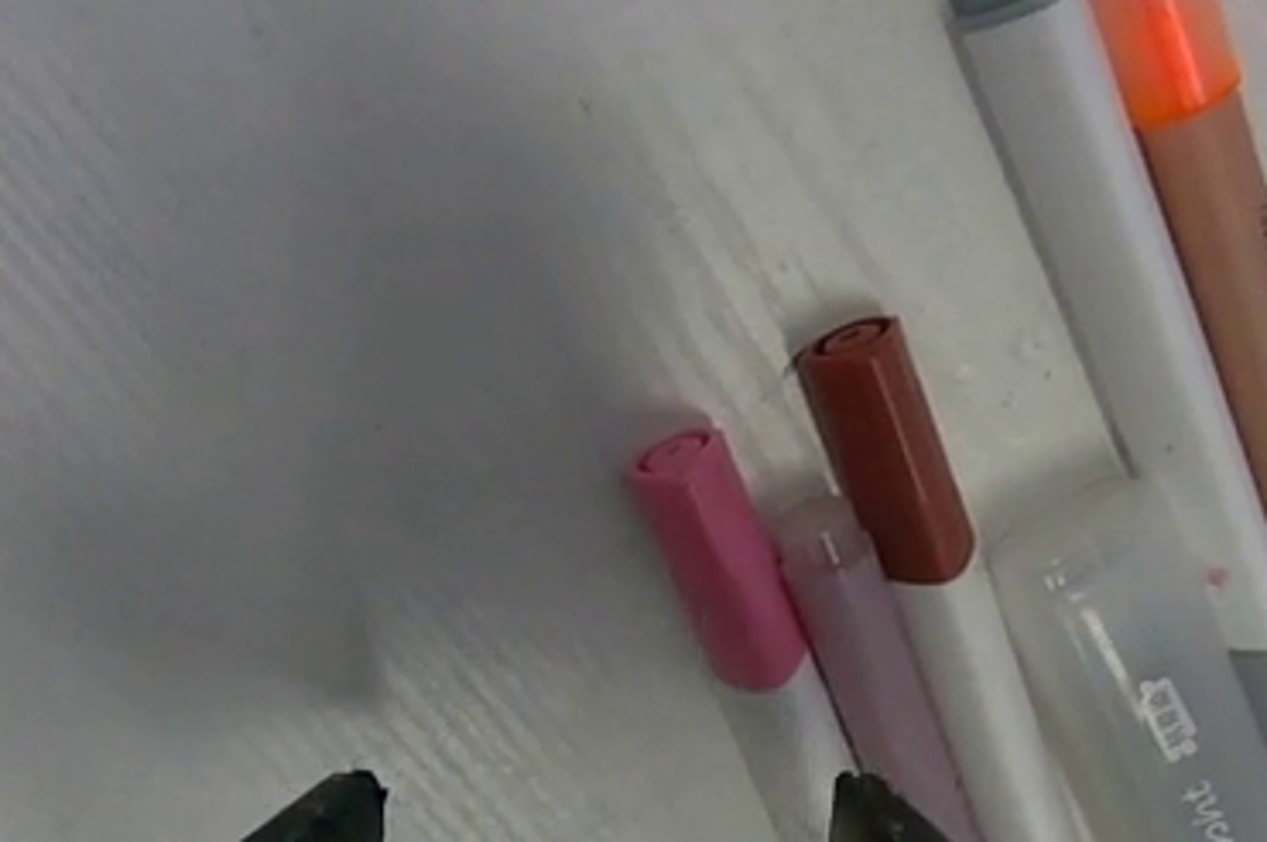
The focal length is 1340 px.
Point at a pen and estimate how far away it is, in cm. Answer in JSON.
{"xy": [1035, 59], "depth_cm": 14.1}
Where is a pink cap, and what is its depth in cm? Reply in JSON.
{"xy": [686, 484], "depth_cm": 14.9}
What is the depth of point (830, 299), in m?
0.152
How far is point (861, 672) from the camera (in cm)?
16.6
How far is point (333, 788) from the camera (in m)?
0.140
